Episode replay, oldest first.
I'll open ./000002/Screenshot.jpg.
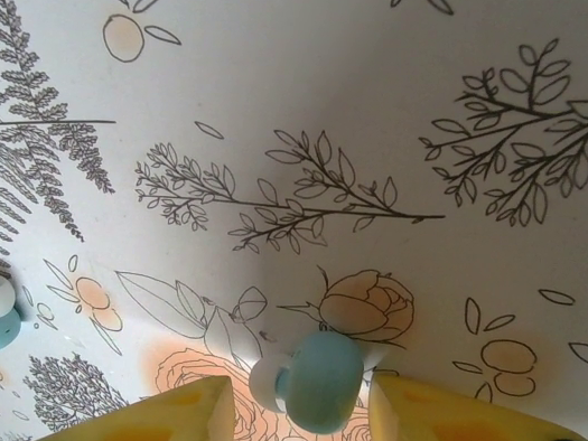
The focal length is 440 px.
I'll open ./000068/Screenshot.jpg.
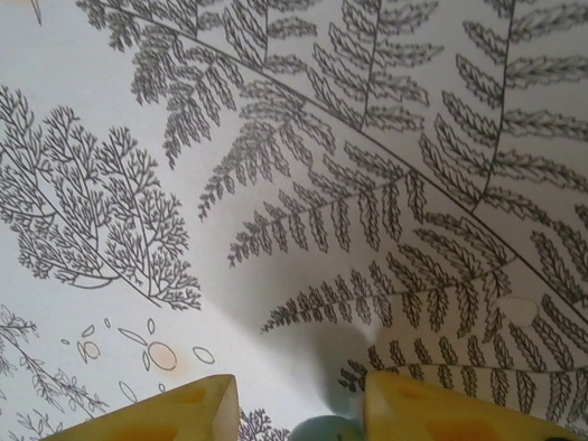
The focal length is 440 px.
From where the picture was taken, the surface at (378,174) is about 81 mm away.
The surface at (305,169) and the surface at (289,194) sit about 6 mm from each other.
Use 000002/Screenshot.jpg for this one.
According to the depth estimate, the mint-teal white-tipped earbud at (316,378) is 82 mm from the camera.
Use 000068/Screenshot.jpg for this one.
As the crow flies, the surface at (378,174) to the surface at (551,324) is 43 mm.
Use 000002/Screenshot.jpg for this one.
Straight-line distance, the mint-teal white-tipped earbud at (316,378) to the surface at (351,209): 33 mm.
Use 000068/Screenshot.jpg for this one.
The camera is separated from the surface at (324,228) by 89 mm.
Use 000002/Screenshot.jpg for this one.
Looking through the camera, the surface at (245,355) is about 102 mm away.
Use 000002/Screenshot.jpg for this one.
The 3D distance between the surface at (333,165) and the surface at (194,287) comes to 46 mm.
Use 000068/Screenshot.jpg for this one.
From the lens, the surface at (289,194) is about 89 mm away.
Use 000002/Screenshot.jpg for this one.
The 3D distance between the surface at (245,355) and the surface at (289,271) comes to 29 mm.
